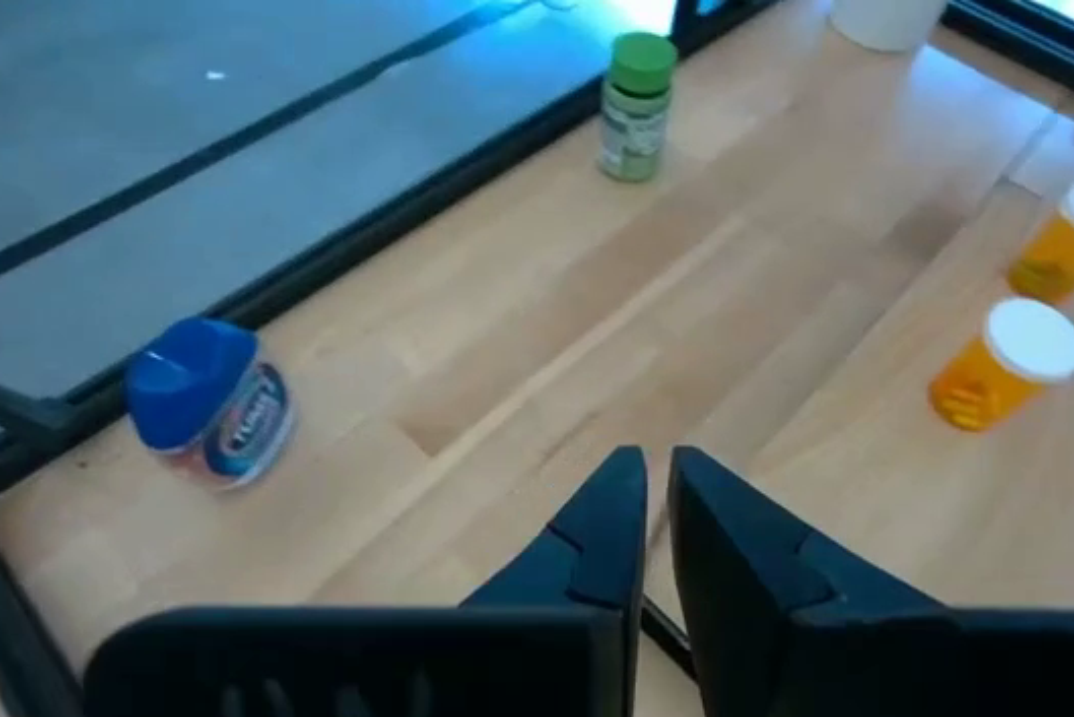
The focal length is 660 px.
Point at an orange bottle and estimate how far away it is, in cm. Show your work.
Location: (1022, 356)
Endpoints: (952, 423), (1061, 314)
Span in the image = √((1061 - 952)² + (423 - 314)²) = 154 px
True span ≈ 7.6 cm
Distance = focal length × true span / span in the image = 660 × 7.6 / 154 = 32.6 cm
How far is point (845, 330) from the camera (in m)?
0.446
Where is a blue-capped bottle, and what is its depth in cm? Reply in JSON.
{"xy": [210, 405], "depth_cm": 30.3}
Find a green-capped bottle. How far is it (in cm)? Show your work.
Location: (642, 63)
Endpoints: (603, 101), (667, 111)
Span in the image = √((667 - 603)² + (111 - 101)²) = 65 px
True span ≈ 4.5 cm
Distance = focal length × true span / span in the image = 660 × 4.5 / 65 = 45.7 cm
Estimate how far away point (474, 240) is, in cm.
46.6
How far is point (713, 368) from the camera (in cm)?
42.3
